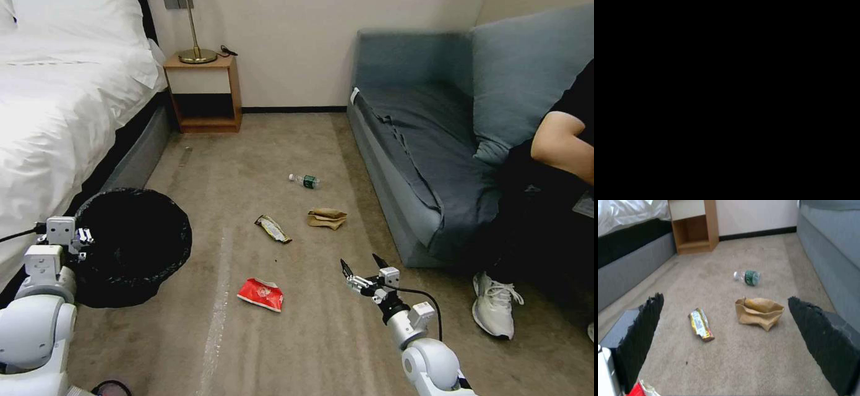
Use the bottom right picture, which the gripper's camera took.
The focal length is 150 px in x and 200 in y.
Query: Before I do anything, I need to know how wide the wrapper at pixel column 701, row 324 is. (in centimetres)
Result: approximately 7.2 centimetres
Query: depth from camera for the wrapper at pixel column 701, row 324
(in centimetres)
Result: approximately 63.4 centimetres
